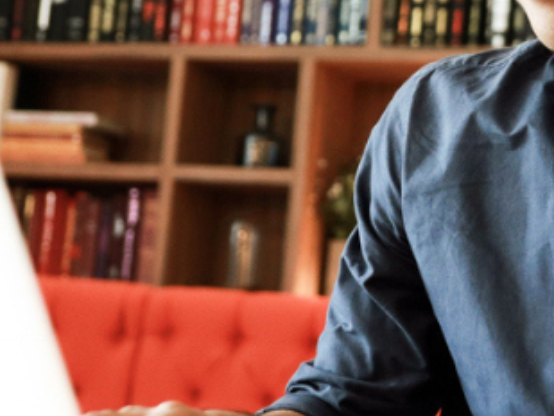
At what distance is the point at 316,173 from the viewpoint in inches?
121

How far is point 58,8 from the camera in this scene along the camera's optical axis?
3.36m

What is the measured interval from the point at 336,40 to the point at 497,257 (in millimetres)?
1968

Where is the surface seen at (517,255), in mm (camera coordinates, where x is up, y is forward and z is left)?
(-43, 1110, -208)

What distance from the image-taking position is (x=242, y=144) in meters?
3.19

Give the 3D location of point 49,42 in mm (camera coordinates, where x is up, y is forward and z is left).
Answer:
(421, 3365, 564)

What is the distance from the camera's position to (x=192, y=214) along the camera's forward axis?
3258 millimetres

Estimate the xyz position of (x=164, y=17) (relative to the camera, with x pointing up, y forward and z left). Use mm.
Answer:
(470, 3224, 273)

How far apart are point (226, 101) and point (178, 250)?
0.44 meters

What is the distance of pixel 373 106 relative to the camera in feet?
10.7

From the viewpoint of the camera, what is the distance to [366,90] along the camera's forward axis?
3273mm

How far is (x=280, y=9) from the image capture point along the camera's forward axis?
10.2ft

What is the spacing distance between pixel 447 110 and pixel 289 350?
124 centimetres

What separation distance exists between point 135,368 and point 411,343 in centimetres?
141

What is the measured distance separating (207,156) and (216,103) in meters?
0.14

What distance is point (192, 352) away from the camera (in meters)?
2.51

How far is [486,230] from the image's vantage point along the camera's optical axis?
1143 mm

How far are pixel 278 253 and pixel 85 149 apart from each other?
0.54 meters
